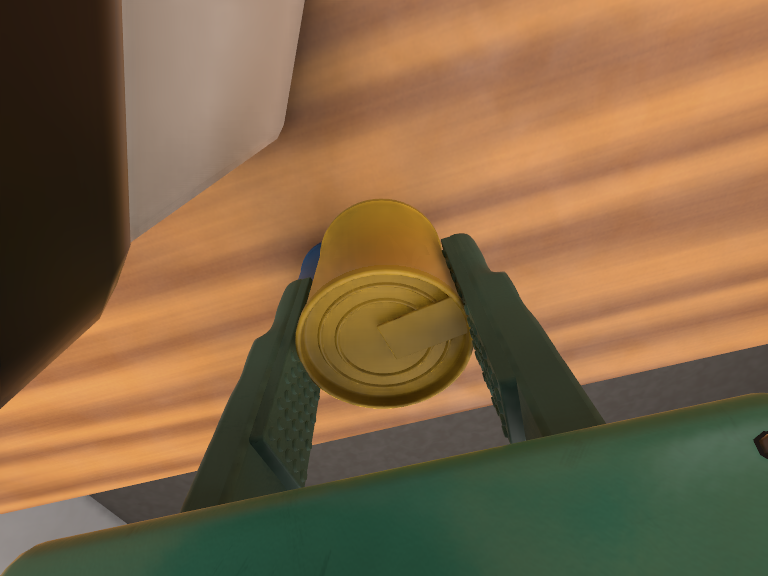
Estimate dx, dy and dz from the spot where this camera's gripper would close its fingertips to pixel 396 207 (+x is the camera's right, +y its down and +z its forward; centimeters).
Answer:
(0.6, -2.3, -1.0)

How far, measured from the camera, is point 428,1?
6.22 inches

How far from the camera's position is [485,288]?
94 mm

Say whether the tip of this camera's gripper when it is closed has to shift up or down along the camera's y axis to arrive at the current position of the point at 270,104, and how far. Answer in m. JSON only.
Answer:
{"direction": "up", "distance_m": 0.062}

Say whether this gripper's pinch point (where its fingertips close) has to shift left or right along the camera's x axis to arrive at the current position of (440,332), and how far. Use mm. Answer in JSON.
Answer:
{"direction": "right", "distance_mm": 17}

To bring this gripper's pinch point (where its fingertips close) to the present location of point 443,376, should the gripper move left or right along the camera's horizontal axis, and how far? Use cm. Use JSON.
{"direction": "right", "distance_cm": 2.0}

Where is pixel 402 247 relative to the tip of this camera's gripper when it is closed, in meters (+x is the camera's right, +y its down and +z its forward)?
(0.006, -0.005, -0.041)

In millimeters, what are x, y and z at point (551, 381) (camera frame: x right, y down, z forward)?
(30, 17, 65)

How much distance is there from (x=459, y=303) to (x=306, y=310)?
0.135 feet

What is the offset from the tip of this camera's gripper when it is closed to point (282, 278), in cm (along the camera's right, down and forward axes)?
(-6.4, 0.1, 8.2)

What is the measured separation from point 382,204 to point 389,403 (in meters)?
0.073

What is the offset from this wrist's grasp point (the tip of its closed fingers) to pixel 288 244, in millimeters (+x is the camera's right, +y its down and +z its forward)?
(-57, -19, 70)

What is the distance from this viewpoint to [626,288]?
0.783 ft

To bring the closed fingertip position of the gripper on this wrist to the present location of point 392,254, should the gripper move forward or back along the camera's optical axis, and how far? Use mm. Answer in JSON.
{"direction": "back", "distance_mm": 46}

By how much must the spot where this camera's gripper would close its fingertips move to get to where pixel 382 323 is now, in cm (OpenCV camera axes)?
(0.0, 1.7, -4.4)

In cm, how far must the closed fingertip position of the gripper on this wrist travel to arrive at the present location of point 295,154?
8.9

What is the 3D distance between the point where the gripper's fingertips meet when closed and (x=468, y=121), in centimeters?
9.7

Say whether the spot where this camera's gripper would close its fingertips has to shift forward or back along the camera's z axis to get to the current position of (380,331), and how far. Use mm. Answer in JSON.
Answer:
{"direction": "back", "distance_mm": 43}

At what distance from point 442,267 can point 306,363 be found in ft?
0.164

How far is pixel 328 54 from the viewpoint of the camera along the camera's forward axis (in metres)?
0.167
